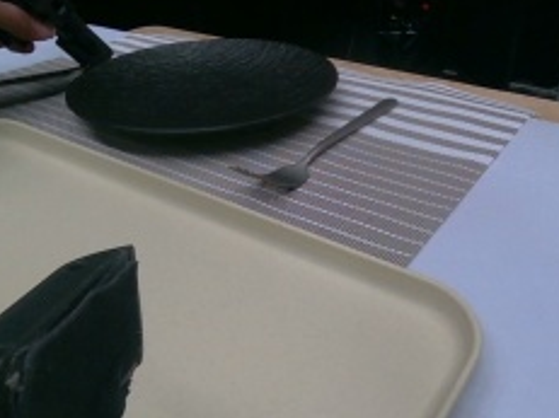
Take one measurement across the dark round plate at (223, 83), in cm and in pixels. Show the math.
True size ≈ 20.4 cm
Edge pixels: (66, 94), (336, 78)
Size in pixels = √((336 - 66)² + (94 - 78)²) = 270 px
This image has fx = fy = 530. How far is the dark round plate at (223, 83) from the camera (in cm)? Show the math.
Depth = focal length · true size / size in pixels = 530 · 20.4 / 270 = 40.0 cm
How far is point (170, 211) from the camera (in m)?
0.29
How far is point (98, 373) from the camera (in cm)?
7.5
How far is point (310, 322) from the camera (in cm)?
22.4
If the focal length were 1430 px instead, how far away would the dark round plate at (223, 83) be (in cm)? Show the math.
Depth = focal length · true size / size in pixels = 1430 · 20.4 / 270 = 108.0 cm
